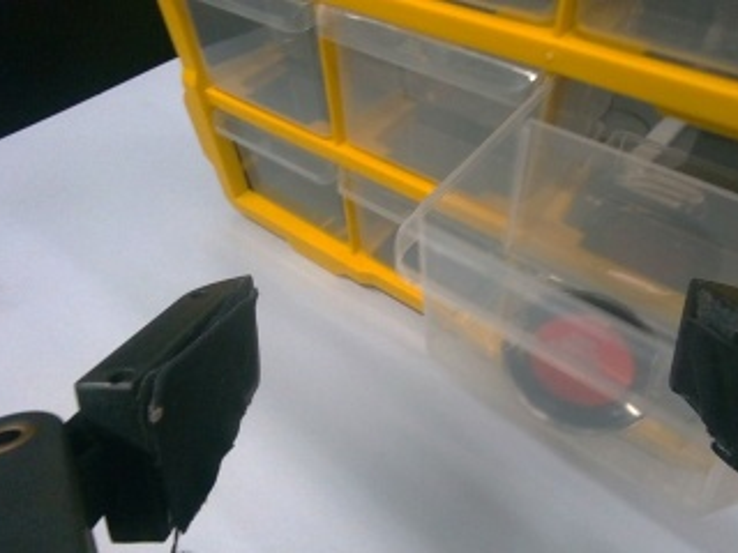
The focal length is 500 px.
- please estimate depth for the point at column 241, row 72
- 32.4 cm from the camera.
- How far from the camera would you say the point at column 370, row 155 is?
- The depth is 29.5 cm.
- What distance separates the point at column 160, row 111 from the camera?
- It's 56.8 cm away.
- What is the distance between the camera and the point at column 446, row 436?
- I'd say 30.2 cm.
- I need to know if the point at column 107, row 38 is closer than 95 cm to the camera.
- yes
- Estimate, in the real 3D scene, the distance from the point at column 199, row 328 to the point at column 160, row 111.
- Around 56.4 cm, point to point.
